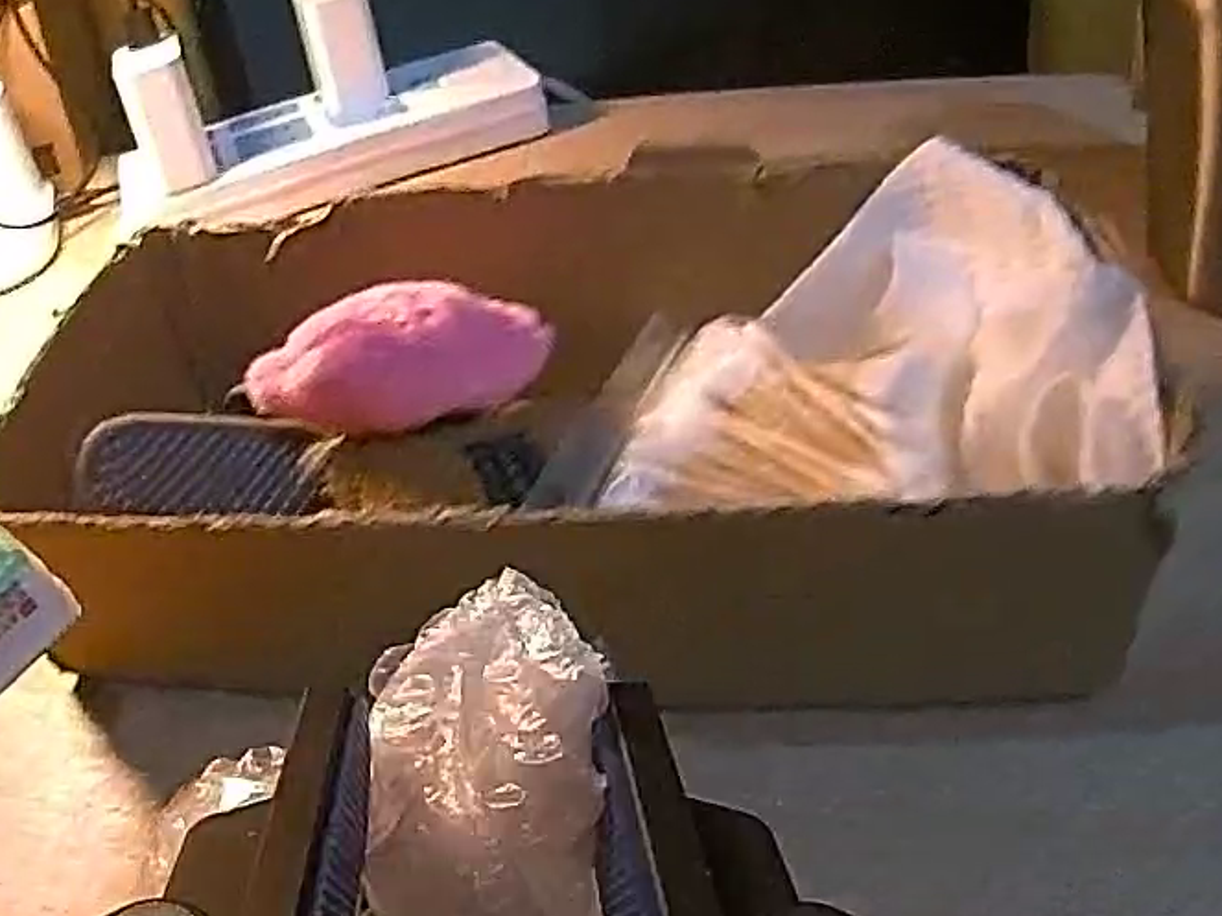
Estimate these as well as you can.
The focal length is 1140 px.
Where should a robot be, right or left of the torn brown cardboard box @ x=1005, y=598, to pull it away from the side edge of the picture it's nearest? Left
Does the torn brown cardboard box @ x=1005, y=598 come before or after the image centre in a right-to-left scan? Before
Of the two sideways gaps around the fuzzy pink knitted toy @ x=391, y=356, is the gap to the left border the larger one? No
